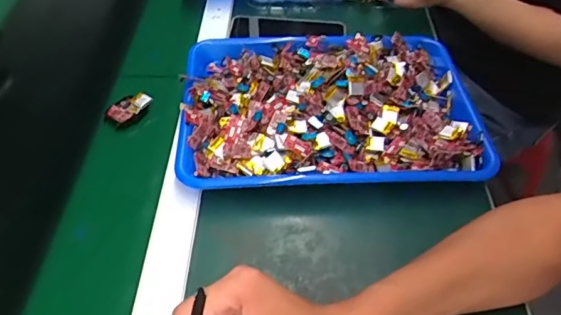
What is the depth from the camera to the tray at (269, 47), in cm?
56.0
